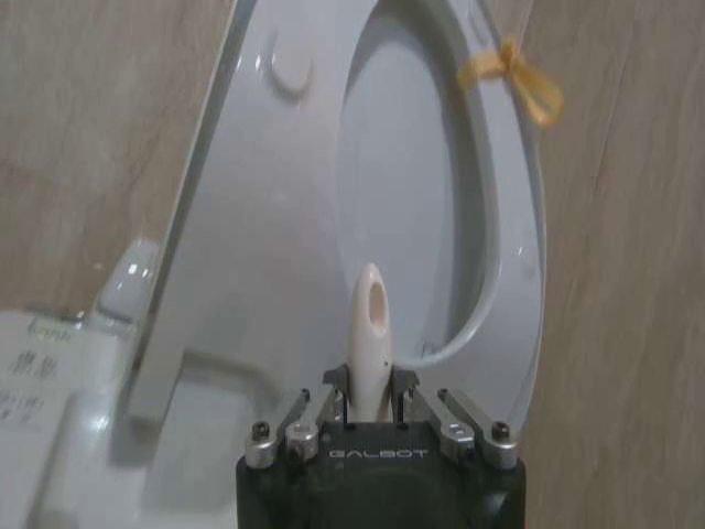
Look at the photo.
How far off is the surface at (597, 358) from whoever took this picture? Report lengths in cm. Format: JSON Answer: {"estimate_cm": 61.3}
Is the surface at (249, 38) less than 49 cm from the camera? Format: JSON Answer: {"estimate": true}
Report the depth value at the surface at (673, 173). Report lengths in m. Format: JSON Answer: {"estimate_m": 0.592}
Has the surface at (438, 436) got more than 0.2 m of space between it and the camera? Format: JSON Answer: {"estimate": false}
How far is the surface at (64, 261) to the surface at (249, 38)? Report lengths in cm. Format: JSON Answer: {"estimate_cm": 39.1}
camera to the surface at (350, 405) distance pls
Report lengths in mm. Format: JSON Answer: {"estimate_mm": 186}
